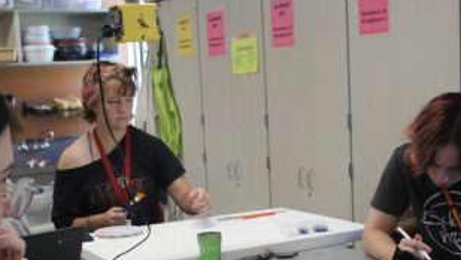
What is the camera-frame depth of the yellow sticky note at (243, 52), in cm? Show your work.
Edges: (244, 35), (244, 74)
Physical span parallel to the image plane: about 21.3 cm
Apparent span = 74 - 35 = 39 px
Focal length: about 780 px
Distance from the camera = focal length * physical span / apparent span = 780 * 21.3 / 39 = 426.0 cm
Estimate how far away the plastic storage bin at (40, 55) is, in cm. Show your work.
Edges: (22, 54), (54, 53)
Physical span parallel to the image plane: about 22.5 cm
Apparent span = sqrt((54 - 22)^2 + (54 - 53)^2) = 32 px
Distance from the camera = focal length * physical span / apparent span = 780 * 22.5 / 32 = 548.4 cm
